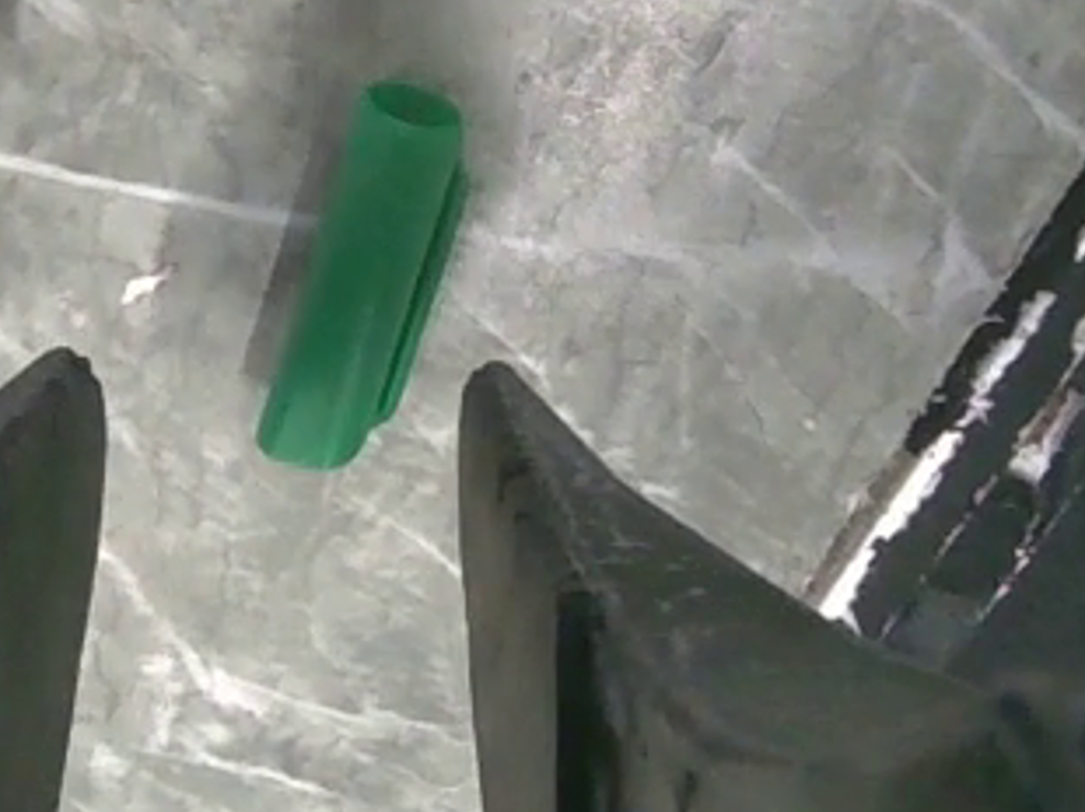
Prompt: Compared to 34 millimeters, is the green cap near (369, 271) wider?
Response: No

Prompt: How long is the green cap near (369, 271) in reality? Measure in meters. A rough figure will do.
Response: 0.04 meters

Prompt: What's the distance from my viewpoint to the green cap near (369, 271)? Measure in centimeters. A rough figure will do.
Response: 16 centimeters

